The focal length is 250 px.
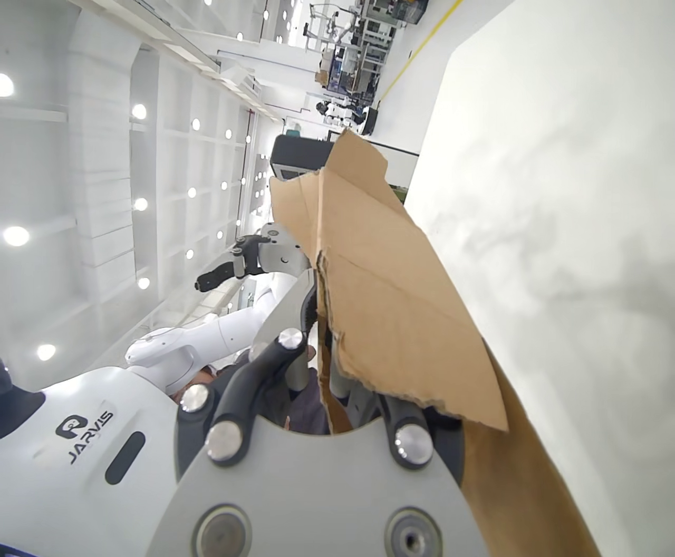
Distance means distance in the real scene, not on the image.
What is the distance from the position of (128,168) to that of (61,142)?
1045 millimetres

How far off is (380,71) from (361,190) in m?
5.448

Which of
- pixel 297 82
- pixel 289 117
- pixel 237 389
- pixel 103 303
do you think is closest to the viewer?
pixel 237 389

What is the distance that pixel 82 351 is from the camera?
3.885 metres

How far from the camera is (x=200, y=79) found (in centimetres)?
492.9

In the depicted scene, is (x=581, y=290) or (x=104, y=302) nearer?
(x=581, y=290)

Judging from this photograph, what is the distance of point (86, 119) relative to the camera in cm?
335.0

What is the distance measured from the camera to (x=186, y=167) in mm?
5330

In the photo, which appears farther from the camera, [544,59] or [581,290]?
[544,59]

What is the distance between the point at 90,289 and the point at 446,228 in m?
5.504

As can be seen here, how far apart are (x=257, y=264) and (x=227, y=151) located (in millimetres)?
7368

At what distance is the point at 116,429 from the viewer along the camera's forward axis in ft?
1.032

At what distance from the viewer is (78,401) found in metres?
0.329

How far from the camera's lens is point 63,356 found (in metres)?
3.586

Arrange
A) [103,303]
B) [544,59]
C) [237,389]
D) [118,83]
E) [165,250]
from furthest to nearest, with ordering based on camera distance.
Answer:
[165,250]
[103,303]
[118,83]
[544,59]
[237,389]

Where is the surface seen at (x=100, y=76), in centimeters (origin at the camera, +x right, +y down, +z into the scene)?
(-328.1, -272.5, 329.5)

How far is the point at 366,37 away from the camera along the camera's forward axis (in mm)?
3842

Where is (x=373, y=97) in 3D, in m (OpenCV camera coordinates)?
(0.795, -2.995, 4.363)

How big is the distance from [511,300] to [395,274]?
0.758 ft

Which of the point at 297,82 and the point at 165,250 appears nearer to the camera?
the point at 297,82

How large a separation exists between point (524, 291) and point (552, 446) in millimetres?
132

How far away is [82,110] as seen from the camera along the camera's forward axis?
3.246m

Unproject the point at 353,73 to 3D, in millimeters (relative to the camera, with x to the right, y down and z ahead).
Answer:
(432, -3354, 4255)
